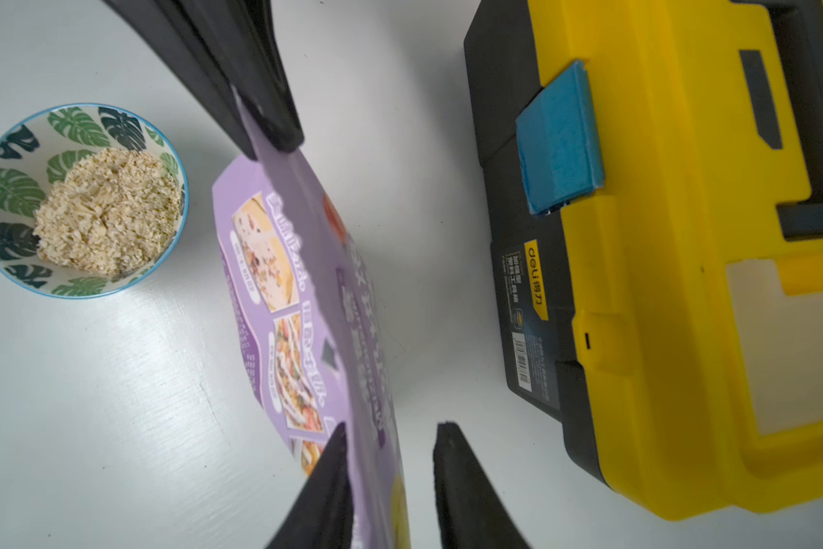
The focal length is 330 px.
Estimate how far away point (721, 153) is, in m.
0.152
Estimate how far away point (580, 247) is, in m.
0.177
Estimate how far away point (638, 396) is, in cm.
15.5
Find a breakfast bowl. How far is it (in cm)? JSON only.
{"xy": [78, 199], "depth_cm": 22.3}
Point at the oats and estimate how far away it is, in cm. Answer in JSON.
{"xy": [106, 211], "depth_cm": 22.9}
